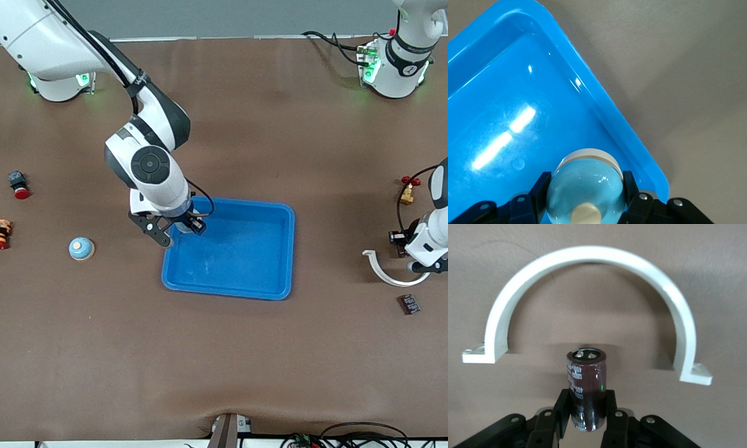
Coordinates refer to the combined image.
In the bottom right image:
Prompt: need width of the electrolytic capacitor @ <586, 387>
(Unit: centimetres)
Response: about 2.7cm

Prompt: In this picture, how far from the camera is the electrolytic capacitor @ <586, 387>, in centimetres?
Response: about 13.0cm

